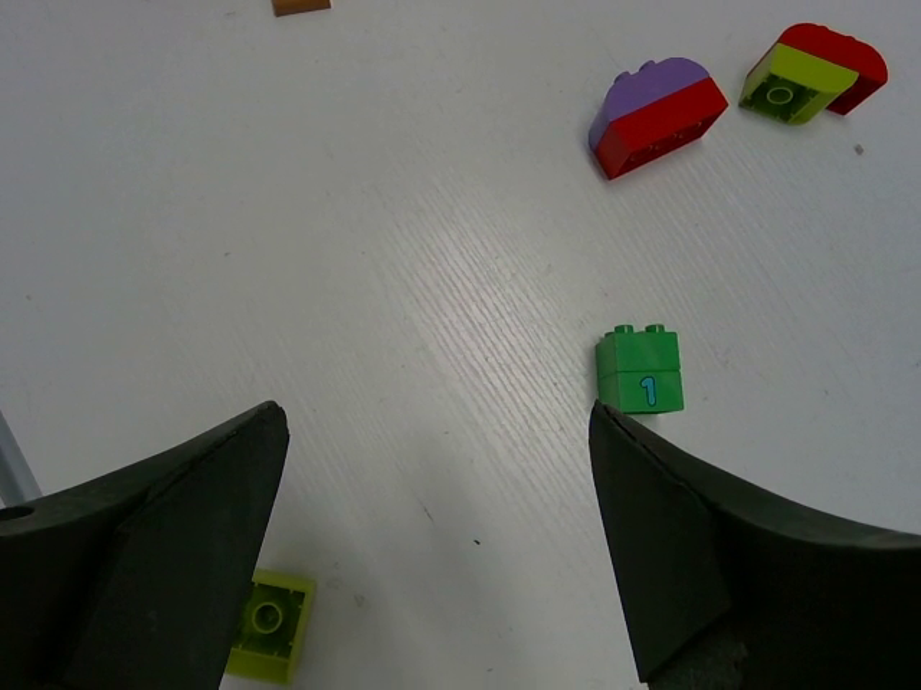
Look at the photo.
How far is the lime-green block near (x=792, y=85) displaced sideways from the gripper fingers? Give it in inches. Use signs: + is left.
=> -7.4
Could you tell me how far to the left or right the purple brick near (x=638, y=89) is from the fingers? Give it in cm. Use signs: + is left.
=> -9.8
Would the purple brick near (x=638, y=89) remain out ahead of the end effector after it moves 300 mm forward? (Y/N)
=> N
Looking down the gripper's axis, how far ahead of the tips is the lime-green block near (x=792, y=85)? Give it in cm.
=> 23.0
